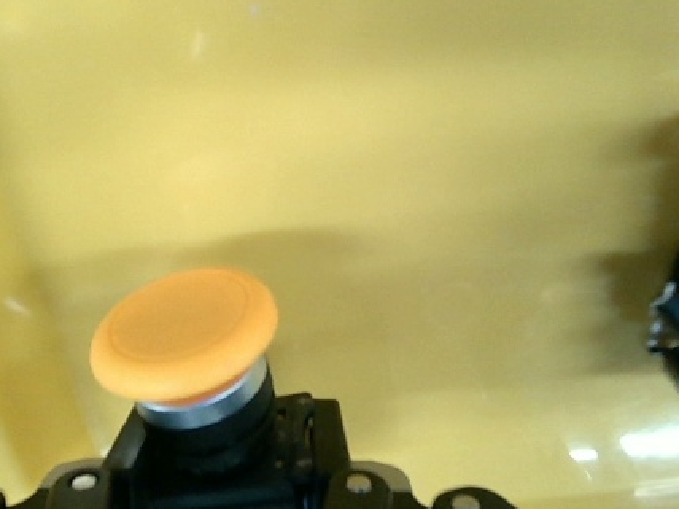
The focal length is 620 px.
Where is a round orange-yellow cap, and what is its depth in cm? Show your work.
Location: (180, 338)
Endpoints: (96, 375), (273, 299)
Span in the image = sqrt((273 - 96)^2 + (375 - 299)^2) = 193 px
Actual span ≈ 3.9 cm
Depth = focal length * actual span / span in the image = 620 * 3.9 / 193 = 12.5 cm
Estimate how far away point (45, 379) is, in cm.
18.0
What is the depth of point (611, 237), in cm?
16.8
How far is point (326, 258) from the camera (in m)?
0.169
